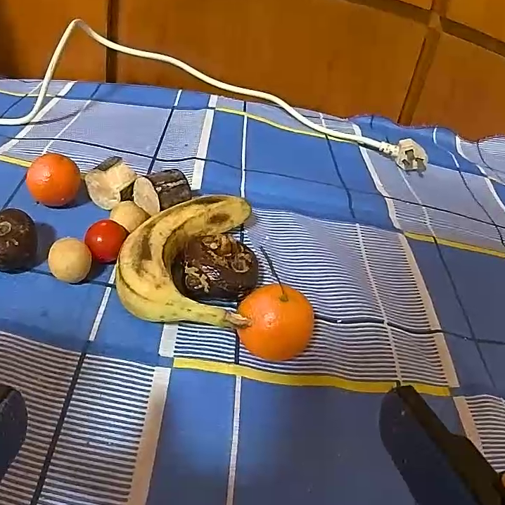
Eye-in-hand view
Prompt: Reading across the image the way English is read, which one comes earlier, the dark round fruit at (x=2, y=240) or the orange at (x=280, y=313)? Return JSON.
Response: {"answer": "the dark round fruit"}

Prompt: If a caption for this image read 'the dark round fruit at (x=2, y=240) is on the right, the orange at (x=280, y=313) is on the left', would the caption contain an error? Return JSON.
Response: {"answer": "yes"}

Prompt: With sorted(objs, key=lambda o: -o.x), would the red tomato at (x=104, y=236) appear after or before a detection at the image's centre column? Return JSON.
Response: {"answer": "after"}

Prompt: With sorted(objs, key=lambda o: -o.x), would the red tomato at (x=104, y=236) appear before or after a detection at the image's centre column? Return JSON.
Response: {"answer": "after"}

